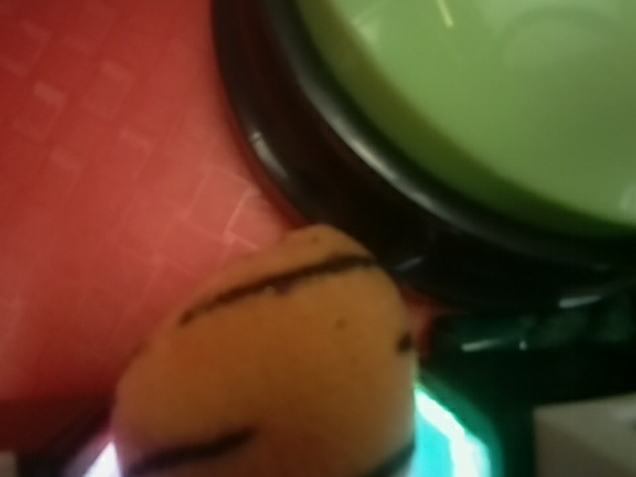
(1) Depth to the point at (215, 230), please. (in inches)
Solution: 2.7in.
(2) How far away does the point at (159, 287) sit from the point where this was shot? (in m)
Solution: 0.066m.
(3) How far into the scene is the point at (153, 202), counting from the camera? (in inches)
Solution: 2.7in.
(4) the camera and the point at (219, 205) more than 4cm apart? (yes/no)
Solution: Yes.
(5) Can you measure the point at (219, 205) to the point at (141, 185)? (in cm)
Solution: 1.3cm.
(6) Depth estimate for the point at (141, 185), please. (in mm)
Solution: 68mm.
